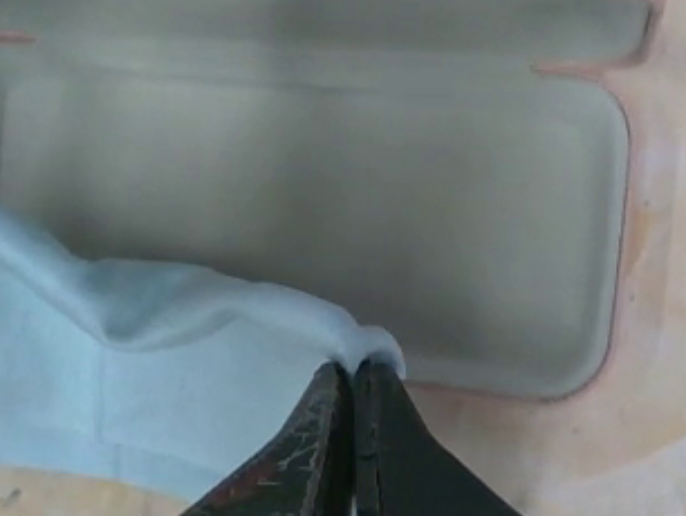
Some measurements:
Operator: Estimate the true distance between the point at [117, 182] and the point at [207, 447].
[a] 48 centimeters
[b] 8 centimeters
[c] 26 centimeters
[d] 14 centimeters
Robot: b
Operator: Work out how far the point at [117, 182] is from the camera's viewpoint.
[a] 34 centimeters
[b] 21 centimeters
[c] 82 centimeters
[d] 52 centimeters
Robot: b
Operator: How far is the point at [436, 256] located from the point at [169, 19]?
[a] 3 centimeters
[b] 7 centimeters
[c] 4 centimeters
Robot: b
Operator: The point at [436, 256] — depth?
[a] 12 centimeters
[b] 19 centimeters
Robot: b
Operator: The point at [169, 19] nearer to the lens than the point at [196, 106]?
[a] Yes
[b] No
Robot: a
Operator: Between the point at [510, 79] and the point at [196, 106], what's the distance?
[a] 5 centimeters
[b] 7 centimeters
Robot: b
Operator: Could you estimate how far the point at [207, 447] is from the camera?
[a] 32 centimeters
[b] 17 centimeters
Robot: b
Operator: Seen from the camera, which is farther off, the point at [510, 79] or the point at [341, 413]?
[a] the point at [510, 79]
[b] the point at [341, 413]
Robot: a
